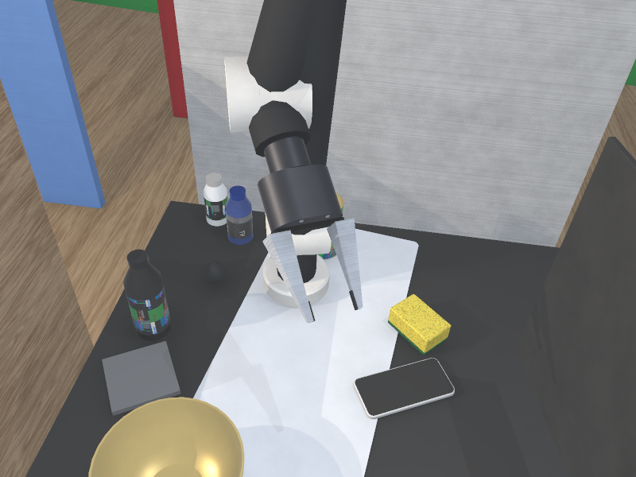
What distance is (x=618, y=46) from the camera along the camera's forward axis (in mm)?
1076

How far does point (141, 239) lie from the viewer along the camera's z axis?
2060 mm

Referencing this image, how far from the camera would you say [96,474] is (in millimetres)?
724

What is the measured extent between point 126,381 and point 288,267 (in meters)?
0.397

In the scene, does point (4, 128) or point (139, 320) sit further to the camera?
point (4, 128)

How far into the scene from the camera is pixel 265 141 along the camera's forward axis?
68.4 cm

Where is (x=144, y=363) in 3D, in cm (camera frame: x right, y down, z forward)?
(-27.2, 19.6, 91.4)

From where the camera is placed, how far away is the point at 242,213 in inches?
42.79

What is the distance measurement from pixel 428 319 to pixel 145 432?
46.8 cm

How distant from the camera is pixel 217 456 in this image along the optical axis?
79.3 cm

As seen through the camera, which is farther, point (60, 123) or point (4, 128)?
point (60, 123)

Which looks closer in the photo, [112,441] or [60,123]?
[112,441]

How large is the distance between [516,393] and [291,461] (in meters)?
0.367

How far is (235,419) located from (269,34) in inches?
21.28

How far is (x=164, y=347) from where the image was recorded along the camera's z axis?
3.078 feet

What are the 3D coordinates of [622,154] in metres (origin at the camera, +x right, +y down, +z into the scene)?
(0.309, -0.085, 0.592)

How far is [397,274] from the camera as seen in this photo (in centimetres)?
109.2

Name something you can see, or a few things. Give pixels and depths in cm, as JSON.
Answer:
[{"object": "tile", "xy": [140, 378], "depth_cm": 89.5}, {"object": "sponge", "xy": [419, 323], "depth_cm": 95.6}, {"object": "bottle", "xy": [215, 199], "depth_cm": 113.0}]
